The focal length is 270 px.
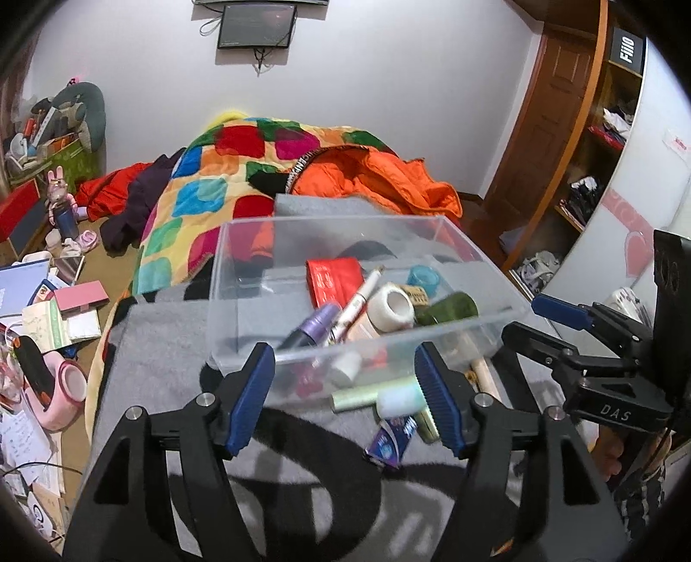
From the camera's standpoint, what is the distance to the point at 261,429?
0.163 metres

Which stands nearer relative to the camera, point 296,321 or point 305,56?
point 296,321

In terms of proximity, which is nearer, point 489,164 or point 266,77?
point 266,77

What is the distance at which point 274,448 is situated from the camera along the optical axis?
154mm

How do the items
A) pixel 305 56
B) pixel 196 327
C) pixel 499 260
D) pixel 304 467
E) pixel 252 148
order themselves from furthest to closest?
pixel 499 260, pixel 305 56, pixel 252 148, pixel 196 327, pixel 304 467

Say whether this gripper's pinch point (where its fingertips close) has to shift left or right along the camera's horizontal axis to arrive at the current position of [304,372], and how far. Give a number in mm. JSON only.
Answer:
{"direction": "left", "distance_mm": 25}

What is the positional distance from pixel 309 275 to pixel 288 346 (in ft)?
0.303

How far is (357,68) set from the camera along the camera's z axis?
1.256 metres

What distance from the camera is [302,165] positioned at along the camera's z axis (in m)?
0.534

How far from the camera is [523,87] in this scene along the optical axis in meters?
1.422

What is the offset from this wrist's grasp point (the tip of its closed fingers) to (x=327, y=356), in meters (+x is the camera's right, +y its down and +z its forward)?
(-0.010, 0.009, 0.016)

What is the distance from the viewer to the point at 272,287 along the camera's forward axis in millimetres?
281

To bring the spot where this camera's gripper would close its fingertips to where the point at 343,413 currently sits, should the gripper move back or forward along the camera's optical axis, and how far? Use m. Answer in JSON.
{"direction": "forward", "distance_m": 0.055}

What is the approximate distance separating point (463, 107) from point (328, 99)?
1067 millimetres

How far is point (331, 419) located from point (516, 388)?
0.623ft

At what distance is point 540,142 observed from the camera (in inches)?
57.96

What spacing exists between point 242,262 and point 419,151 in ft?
6.464

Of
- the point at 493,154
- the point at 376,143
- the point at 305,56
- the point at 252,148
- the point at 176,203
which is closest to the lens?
the point at 176,203

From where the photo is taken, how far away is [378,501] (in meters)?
0.131

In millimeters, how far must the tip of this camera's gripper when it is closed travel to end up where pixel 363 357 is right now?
33

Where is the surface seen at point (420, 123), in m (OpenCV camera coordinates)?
(0.544, -1.143, 1.652)

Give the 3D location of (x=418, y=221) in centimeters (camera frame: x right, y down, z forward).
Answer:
(8.6, -6.8, 30.1)

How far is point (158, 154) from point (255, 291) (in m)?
1.665

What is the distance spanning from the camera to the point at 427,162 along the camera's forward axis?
6.337ft

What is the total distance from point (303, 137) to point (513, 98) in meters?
2.119

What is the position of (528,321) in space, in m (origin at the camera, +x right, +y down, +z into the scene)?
(0.250, 0.058, 0.298)

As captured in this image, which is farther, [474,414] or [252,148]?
[252,148]
